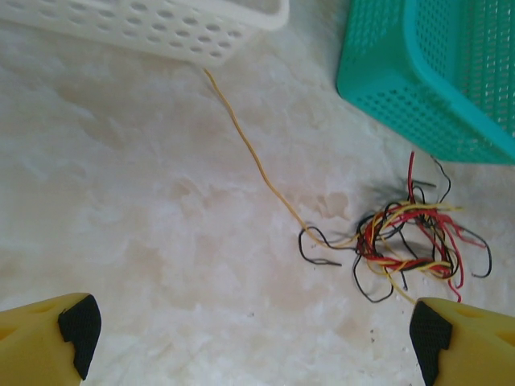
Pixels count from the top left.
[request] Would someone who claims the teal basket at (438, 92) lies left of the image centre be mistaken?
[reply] Yes.
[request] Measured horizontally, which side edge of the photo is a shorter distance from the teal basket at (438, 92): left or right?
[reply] Right.
